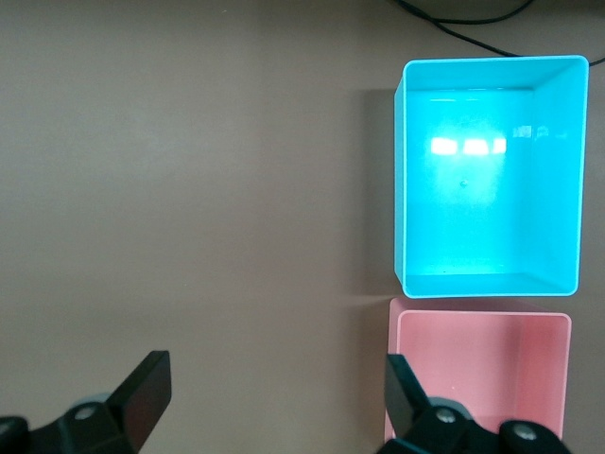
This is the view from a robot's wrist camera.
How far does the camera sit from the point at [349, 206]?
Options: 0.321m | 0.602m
0.602m
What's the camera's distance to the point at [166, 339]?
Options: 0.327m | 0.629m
0.629m
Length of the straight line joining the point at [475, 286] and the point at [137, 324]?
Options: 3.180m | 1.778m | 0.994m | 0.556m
0.556m
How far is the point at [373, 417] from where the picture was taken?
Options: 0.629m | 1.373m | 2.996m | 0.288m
0.629m
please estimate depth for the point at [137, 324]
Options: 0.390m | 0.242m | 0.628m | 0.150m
0.628m
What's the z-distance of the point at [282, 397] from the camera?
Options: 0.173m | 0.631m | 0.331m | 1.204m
0.631m
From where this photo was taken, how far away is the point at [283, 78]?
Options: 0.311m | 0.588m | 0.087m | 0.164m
0.588m
